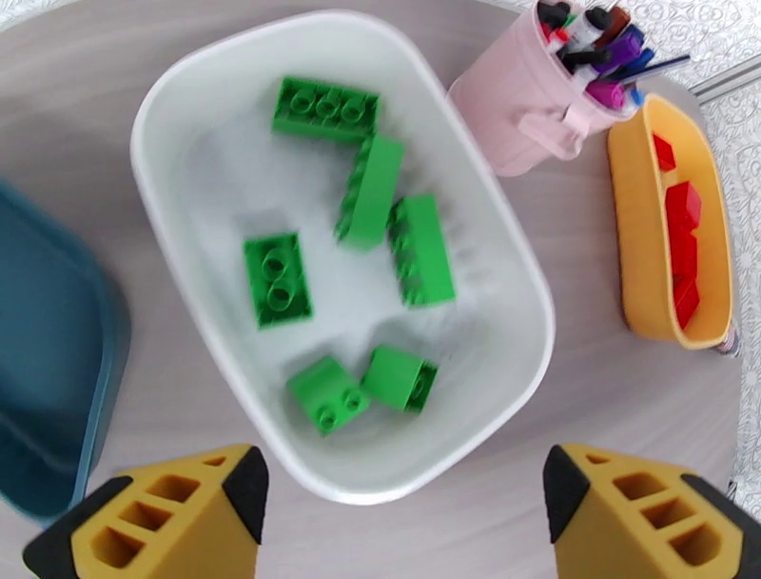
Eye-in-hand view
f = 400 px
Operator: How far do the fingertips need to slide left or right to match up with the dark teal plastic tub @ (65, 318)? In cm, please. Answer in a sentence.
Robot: For the fingers to line up with the dark teal plastic tub @ (65, 318), the hand should shift 19.6cm left.
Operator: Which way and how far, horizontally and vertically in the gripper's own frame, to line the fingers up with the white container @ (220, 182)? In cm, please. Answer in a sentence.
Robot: Aligning the claw with the white container @ (220, 182) in gripper coordinates takes 10.2cm left and 3.8cm up.
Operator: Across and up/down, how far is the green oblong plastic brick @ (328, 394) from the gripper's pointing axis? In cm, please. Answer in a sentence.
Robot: To center the green oblong plastic brick @ (328, 394) on the tool axis, the gripper moves 3.4cm left and 5.8cm down.
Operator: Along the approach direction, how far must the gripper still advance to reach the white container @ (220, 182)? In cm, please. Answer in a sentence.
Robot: In the gripper's forward direction, the gap from the tips to the white container @ (220, 182) measures 16.0cm.
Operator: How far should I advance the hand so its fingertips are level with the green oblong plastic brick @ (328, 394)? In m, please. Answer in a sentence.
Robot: The axial distance from the jaws to the green oblong plastic brick @ (328, 394) is 0.092m.
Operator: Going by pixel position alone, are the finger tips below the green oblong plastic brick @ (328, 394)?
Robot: Yes.
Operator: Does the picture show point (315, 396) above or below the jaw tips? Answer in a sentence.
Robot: In the picture, point (315, 396) is above the jaw tips.
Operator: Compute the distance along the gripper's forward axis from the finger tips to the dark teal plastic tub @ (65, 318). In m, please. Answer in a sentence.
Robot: Along where the gripper points, the separation between its tips and the dark teal plastic tub @ (65, 318) is 0.087m.
